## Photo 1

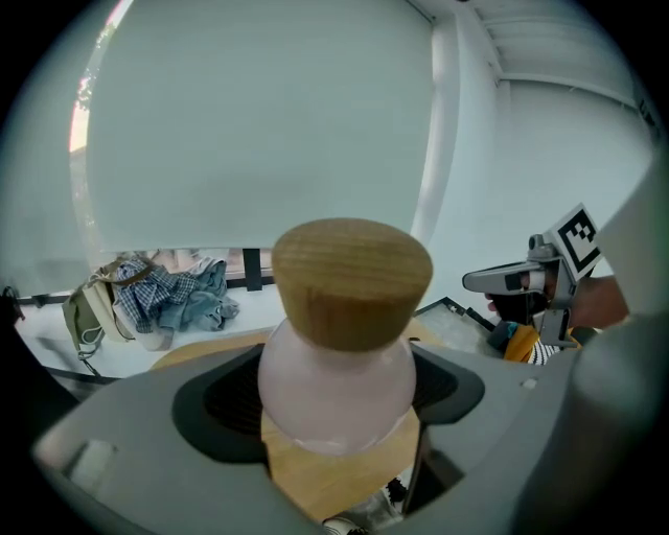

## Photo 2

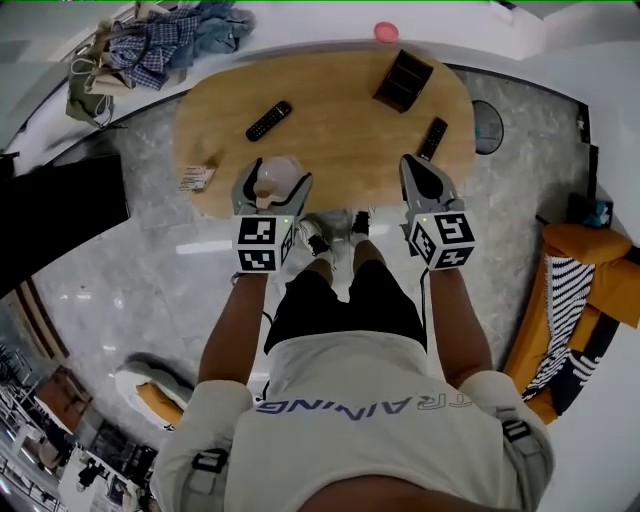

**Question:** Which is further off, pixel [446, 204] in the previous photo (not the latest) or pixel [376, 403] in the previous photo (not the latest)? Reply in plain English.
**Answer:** Of pixel [446, 204] in the previous photo (not the latest) and pixel [376, 403] in the previous photo (not the latest), the one with the larger depth is pixel [446, 204] in the previous photo (not the latest).

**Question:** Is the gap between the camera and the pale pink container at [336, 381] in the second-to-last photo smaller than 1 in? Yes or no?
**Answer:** No.

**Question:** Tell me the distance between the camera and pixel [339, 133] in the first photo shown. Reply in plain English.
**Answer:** Pixel [339, 133] in the first photo shown appears at a camera distance of 21.4 in.

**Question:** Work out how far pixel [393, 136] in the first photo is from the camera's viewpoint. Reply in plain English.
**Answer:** Judging by eye, pixel [393, 136] in the first photo is 24.6 in from the camera.

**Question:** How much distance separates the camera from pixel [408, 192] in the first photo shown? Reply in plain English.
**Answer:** Pixel [408, 192] in the first photo shown lies at roughly 31.5 in from the camera.

